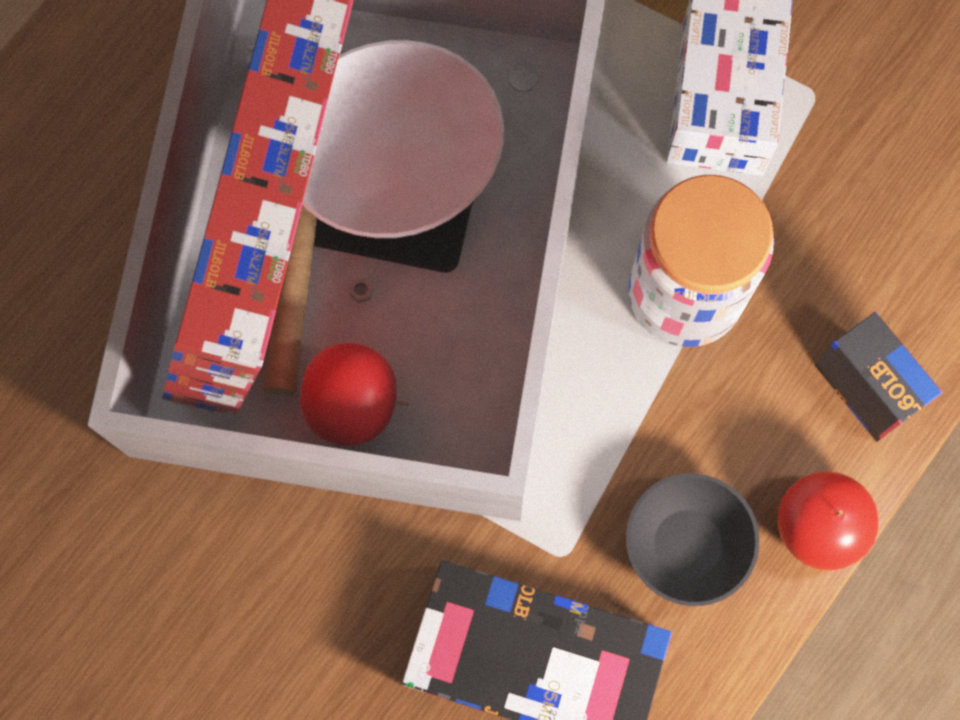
By my estimate, the jar at (700,259) is 102.9 cm from the camera.
The z-distance from the camera to the box at (532,652) is 107.6 cm.
In this image, the depth of the bowl at (403,140) is roughly 118.8 cm.
The estimated depth of the nut at (358,284) from the camera is 117.5 cm.
The jar at (700,259) lies at a distance from the box at (532,652) of about 30.0 cm.
